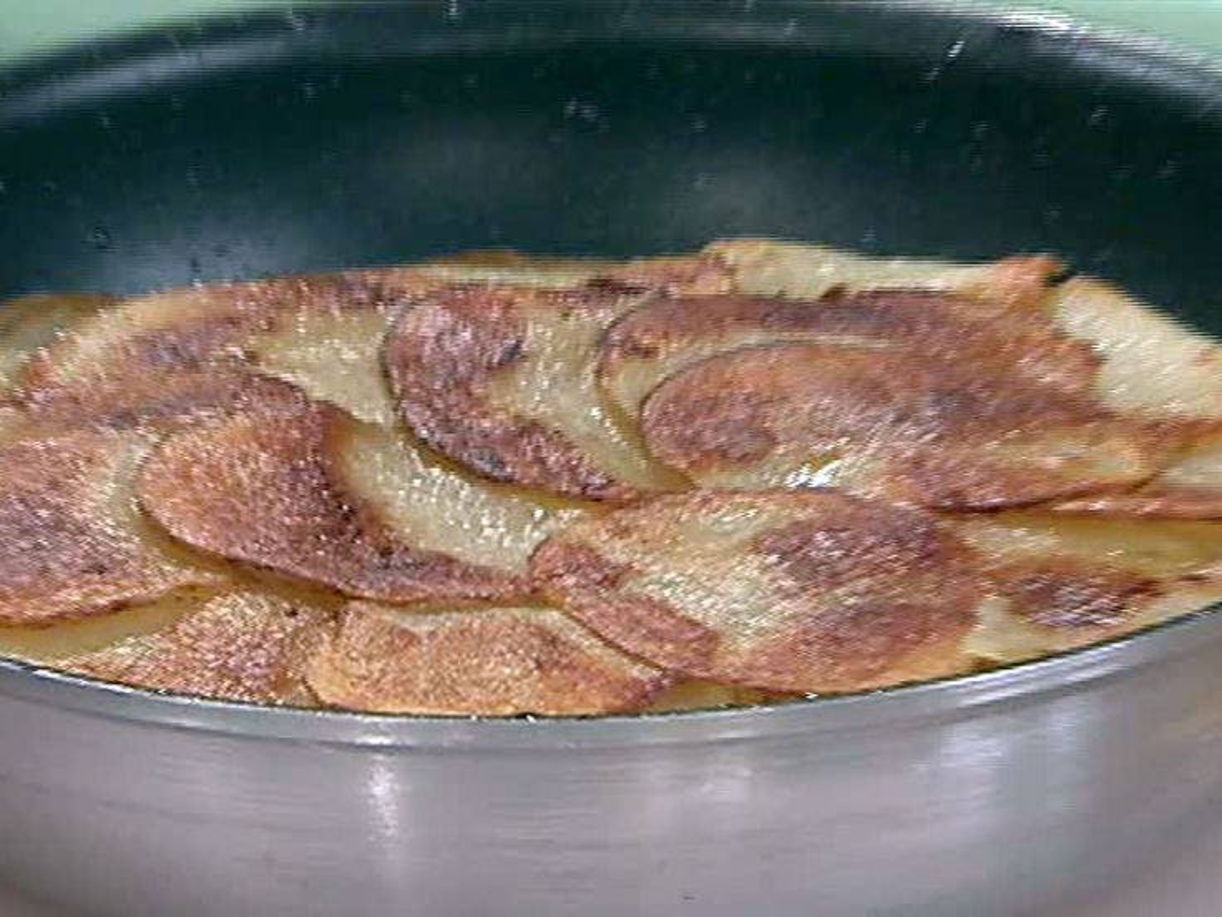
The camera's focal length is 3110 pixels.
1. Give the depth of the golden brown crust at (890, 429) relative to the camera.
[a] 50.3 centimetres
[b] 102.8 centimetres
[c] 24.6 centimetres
a
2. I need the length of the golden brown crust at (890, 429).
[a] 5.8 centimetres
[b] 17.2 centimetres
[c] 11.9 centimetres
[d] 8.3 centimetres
d
